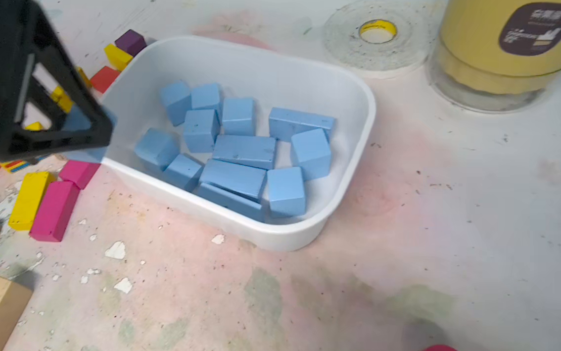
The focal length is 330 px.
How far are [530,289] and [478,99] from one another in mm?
166

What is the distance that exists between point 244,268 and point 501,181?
0.24 metres

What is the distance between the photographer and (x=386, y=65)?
0.41m

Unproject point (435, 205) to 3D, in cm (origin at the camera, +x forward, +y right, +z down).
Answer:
(32.1, 13.0, 2.7)

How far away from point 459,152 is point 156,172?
29.5 cm

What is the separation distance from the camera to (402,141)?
0.36 meters

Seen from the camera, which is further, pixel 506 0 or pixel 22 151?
pixel 506 0

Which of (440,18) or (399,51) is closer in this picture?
(399,51)

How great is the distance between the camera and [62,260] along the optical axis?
0.29m

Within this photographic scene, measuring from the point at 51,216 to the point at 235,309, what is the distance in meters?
0.21

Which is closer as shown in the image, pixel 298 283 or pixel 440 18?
pixel 298 283

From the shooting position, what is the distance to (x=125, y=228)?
310 mm

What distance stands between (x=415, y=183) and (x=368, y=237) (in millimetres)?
68

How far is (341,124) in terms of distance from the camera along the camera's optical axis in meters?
0.34

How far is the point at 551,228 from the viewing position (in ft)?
1.02

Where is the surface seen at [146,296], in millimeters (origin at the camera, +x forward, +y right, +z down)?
(273, -119, 100)

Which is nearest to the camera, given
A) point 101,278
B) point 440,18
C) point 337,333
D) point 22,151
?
point 22,151

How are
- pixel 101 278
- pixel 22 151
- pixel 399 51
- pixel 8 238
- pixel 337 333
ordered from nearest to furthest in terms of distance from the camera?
pixel 22 151
pixel 337 333
pixel 101 278
pixel 8 238
pixel 399 51

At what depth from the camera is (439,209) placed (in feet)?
1.04

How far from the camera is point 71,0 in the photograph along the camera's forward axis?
549 mm

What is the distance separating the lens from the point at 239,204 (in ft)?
0.97

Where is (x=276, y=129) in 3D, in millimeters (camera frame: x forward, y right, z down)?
(349, -7, -42)

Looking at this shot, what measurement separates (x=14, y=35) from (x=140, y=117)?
25.7 centimetres
